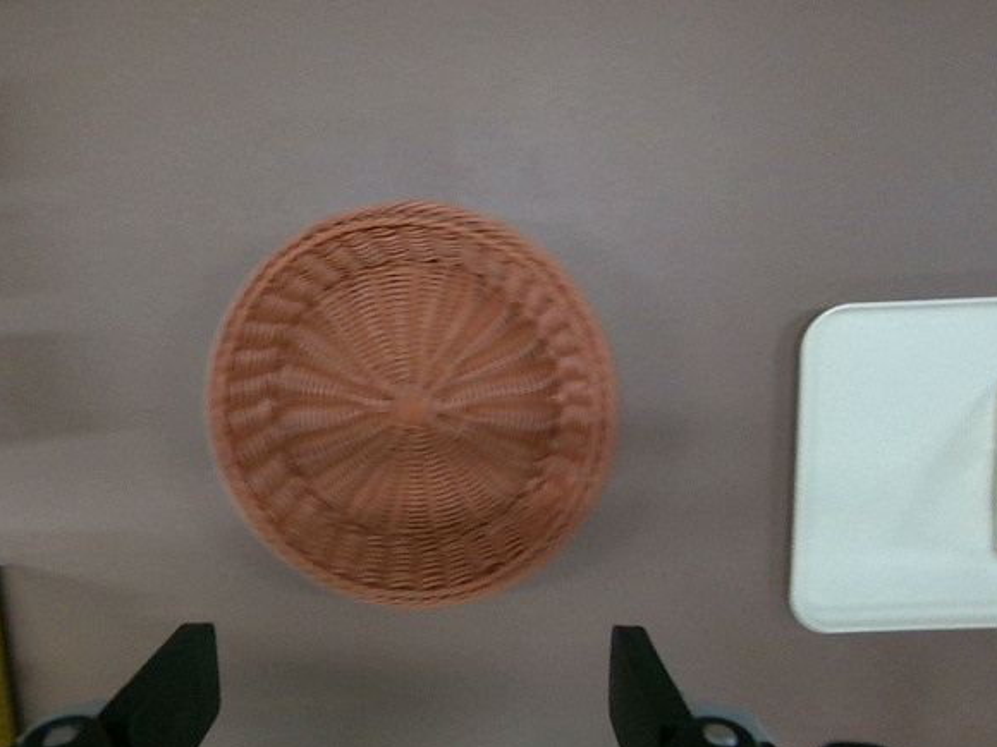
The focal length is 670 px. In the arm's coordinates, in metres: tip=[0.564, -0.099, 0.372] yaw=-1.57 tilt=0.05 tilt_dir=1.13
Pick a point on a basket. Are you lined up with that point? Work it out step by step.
Basket: pixel (413, 404)
Spot straight below the gripper: (470, 421)
Offset right in the picture ≈ -0.044 m
Offset up in the picture ≈ 0.013 m
Picture right, in the arm's axes = (cos(yaw), sin(yaw)) = (cos(-1.57), sin(-1.57)) = (0.001, -1.000)
Picture up, in the arm's axes = (-sin(yaw), cos(yaw)) = (1.000, 0.001)
Move = offset right × picture right + offset up × picture up = -0.044 × (0.001, -1.000) + 0.013 × (1.000, 0.001) = (0.013, 0.044) m
Goal = tip + move = (0.564, -0.099) + (0.013, 0.044) = (0.577, -0.055) m
Distance to move = √(0.013² + 0.044²) = 0.046 m
Lined up (within 0.02 m)? 0.046 ≥ 0.02, so no
